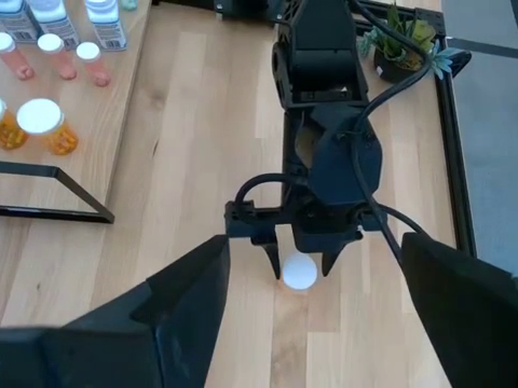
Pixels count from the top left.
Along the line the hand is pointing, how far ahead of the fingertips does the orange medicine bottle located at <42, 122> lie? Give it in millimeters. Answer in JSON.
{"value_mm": 301}

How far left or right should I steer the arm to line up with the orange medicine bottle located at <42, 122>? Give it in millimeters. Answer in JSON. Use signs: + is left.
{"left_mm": 287}

